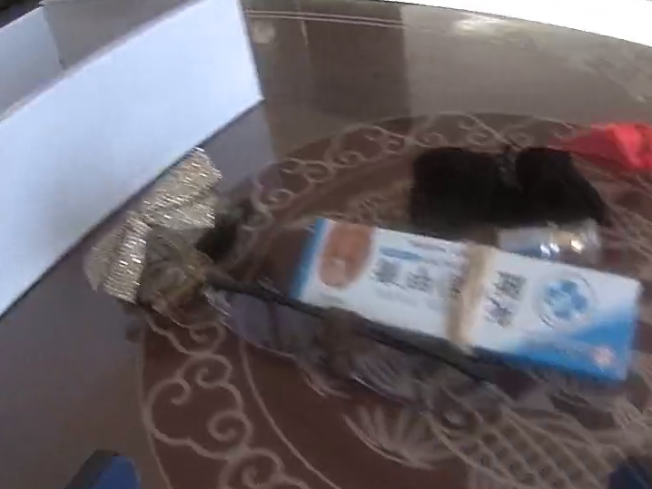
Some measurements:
Give me the width of the white-and-blue ointment box at (542, 313), please. roughly 36 mm
